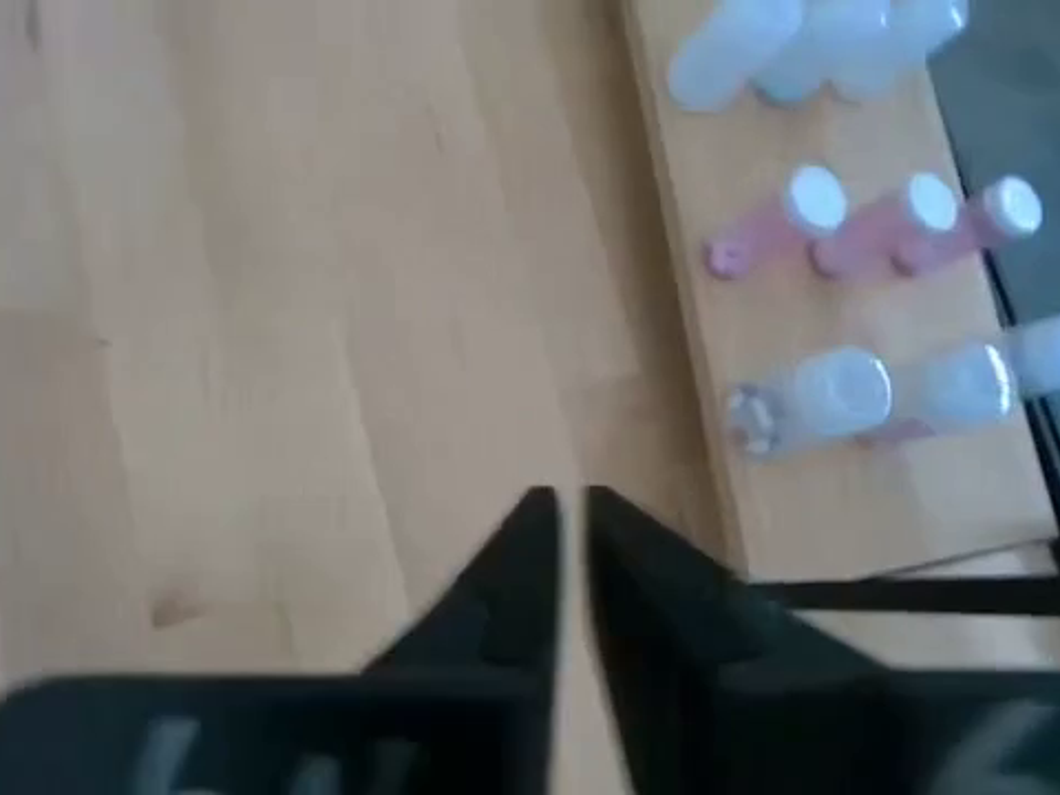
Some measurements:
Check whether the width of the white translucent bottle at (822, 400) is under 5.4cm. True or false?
True
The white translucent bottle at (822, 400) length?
Roughly 6.7cm
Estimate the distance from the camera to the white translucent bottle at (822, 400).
Roughly 26.8cm
